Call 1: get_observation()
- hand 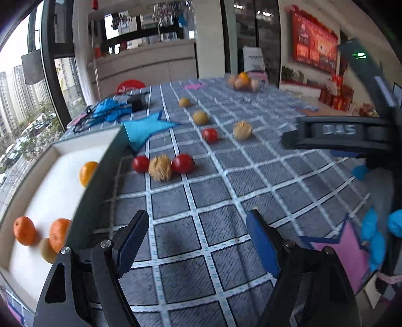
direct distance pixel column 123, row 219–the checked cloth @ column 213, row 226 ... 9 centimeters
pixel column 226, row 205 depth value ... 14 centimeters
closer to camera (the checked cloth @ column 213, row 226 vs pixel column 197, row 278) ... Pixel column 197, row 278
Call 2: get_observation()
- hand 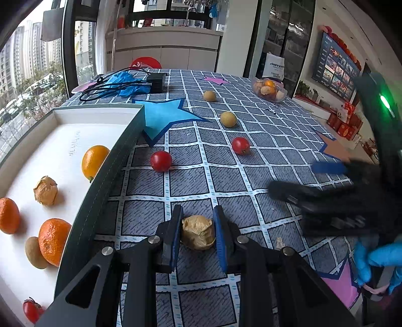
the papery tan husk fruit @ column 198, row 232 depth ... 10 centimeters
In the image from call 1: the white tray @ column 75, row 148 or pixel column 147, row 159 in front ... Pixel column 147, row 159
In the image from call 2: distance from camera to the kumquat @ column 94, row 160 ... 12 centimeters
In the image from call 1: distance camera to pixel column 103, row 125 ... 33 centimeters
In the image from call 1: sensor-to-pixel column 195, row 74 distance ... 143 centimeters
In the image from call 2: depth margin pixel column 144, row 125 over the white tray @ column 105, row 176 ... 9 centimeters
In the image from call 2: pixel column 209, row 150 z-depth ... 19 centimeters
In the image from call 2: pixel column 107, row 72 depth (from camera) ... 111 centimeters
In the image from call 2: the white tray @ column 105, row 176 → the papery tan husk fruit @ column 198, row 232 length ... 9 centimeters
